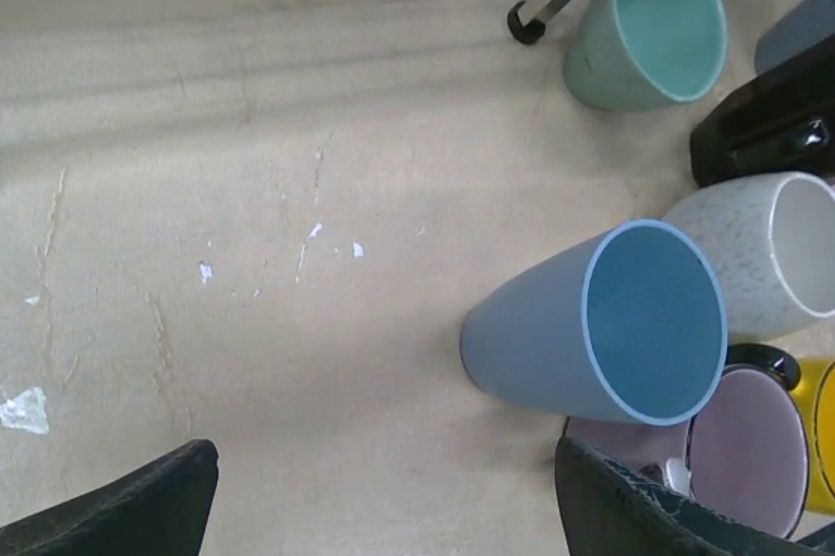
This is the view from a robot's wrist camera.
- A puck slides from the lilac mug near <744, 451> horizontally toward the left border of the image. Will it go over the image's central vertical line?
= yes
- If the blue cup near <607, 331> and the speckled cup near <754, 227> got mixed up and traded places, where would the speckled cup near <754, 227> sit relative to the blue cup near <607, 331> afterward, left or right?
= left
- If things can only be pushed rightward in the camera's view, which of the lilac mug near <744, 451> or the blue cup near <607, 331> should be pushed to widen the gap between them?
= the lilac mug
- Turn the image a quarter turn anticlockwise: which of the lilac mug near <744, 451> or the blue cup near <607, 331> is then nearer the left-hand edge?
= the blue cup
